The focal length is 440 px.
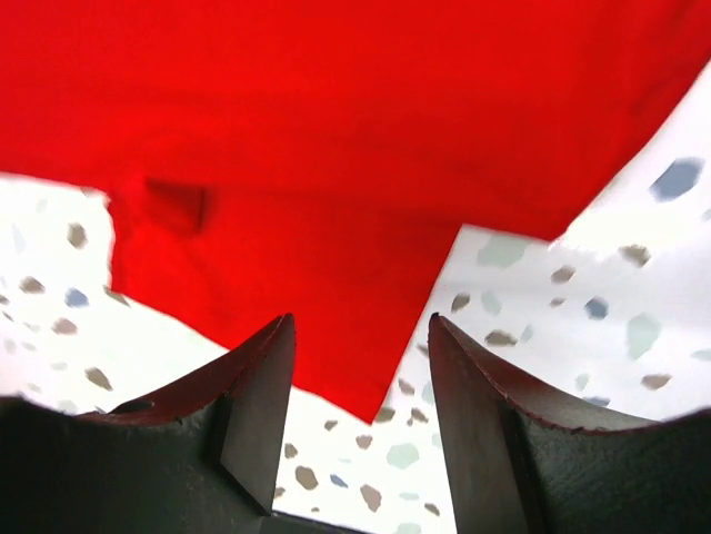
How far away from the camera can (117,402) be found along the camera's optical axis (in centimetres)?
28.2

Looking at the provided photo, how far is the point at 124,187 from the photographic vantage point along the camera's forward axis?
0.217 m

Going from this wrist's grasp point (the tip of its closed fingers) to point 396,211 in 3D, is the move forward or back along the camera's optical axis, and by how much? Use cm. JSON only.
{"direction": "forward", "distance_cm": 3.5}

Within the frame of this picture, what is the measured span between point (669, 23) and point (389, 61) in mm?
91

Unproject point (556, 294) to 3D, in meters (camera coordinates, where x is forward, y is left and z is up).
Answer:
(0.182, -0.080, -0.008)

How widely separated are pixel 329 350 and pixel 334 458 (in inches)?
2.91

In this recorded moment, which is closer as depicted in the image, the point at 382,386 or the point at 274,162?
the point at 274,162

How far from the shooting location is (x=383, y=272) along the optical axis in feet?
0.645

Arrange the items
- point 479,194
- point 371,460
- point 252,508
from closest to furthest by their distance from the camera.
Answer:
point 252,508
point 479,194
point 371,460

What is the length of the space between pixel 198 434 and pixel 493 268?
0.481 ft

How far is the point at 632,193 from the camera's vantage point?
16.0 centimetres

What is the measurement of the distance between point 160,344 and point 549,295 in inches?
8.27

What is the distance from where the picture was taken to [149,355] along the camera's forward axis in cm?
25.8

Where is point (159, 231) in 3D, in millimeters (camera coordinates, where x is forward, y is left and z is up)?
(220, 104, 21)

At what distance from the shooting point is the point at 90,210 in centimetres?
22.8

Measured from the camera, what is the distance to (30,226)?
0.243 meters

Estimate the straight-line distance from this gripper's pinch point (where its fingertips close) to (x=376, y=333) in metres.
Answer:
0.062

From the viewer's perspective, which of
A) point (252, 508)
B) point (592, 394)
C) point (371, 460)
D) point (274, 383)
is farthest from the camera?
point (371, 460)

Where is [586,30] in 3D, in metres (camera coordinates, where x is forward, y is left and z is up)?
(0.143, -0.073, 0.081)

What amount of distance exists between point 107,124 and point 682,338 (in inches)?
10.69

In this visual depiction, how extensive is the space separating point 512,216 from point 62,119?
8.51 inches

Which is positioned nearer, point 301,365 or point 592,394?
point 592,394

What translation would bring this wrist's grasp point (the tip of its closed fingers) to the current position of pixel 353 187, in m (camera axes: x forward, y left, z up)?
(0.036, 0.003, 0.054)

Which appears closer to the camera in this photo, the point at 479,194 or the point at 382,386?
the point at 479,194

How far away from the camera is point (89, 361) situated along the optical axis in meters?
0.274

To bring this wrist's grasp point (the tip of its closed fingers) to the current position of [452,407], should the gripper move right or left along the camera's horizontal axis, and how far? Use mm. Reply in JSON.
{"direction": "right", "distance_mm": 24}

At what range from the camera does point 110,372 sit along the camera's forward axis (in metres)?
0.272
